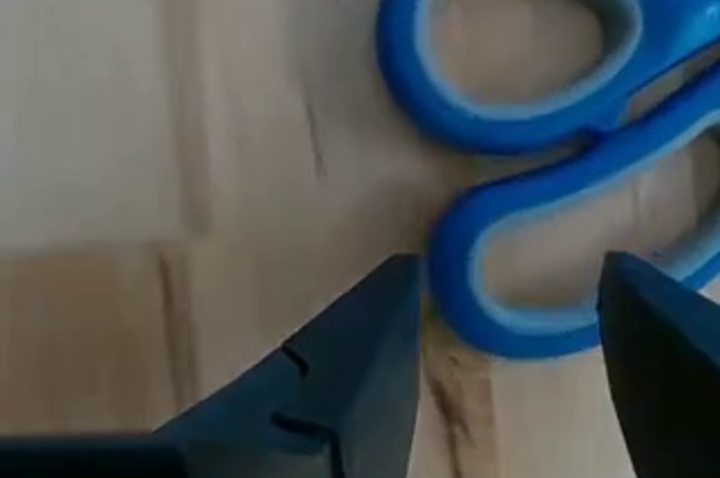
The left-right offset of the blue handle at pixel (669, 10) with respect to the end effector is 0.029 metres right.
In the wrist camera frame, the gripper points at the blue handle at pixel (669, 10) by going up.
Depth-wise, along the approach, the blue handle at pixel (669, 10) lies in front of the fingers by 0.038 metres.
